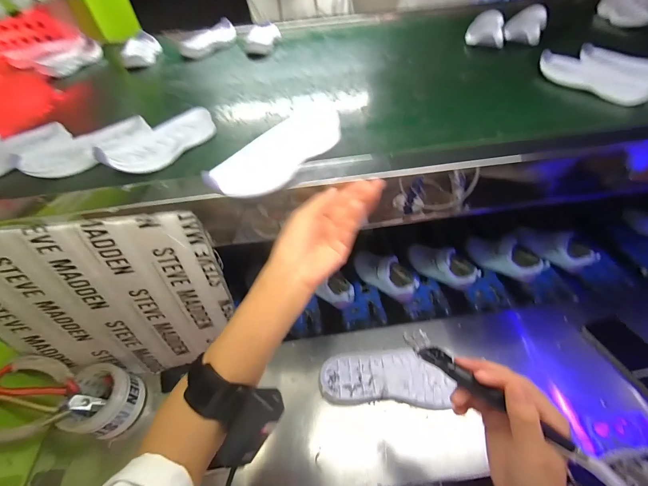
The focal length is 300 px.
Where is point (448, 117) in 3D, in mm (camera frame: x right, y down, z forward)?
(190, -191, 451)

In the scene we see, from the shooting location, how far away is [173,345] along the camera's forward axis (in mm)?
510

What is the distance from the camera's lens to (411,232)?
80.4cm

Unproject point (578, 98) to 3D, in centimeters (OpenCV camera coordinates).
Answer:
(40.8, -23.1, 47.3)

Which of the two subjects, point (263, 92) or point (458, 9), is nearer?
point (263, 92)

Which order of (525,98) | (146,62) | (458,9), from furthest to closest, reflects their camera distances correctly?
(458,9) → (146,62) → (525,98)

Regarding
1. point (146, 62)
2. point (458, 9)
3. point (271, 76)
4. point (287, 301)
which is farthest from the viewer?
point (458, 9)

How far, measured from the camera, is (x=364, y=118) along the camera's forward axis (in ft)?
1.514

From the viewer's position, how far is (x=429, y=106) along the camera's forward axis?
0.473 meters

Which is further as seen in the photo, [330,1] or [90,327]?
[330,1]

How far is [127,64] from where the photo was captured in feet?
2.178

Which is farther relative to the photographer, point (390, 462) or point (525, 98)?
point (390, 462)

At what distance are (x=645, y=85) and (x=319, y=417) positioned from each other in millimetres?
880

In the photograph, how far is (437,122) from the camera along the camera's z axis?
0.444 meters

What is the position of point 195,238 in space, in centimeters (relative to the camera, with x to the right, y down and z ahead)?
(-16.1, -0.6, 37.0)

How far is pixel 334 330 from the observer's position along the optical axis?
620mm

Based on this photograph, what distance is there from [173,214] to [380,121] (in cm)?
32.3

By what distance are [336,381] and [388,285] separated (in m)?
0.231

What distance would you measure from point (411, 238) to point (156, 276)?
2.043 ft

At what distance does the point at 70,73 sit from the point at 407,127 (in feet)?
2.576

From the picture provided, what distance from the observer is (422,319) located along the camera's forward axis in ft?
2.072

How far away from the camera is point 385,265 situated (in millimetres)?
642

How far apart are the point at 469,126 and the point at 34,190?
2.036ft
